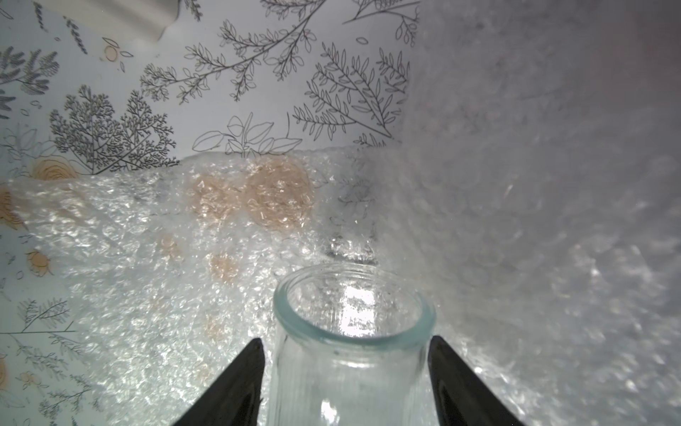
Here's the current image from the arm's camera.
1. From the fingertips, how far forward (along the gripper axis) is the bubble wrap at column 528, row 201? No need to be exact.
5 centimeters
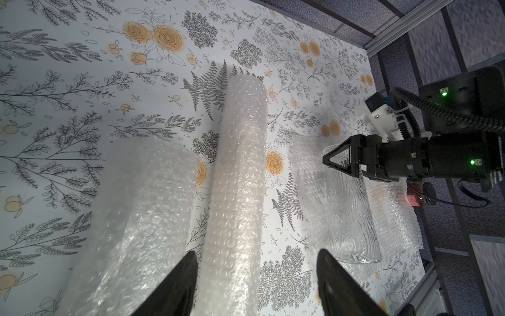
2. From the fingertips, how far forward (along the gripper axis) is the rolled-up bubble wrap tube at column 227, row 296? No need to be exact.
4 centimeters
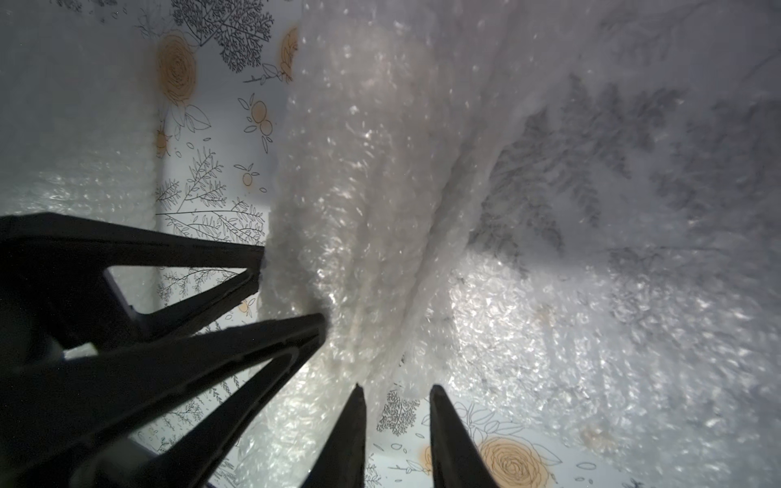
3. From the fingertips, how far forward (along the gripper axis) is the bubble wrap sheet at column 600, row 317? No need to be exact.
4 centimeters
